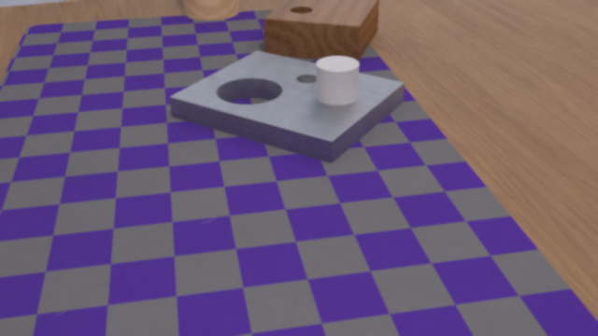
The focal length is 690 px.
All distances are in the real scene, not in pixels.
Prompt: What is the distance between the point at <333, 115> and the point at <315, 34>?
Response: 0.113m

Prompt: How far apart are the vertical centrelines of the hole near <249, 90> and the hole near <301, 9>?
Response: 0.112m

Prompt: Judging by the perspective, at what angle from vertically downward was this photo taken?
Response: 60 deg

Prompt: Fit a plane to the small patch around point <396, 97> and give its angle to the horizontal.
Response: 90 deg

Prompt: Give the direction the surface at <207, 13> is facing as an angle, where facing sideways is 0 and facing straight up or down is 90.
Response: 0 deg

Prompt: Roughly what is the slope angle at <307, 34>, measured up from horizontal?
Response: 90 deg

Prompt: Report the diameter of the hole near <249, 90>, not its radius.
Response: 0.037m

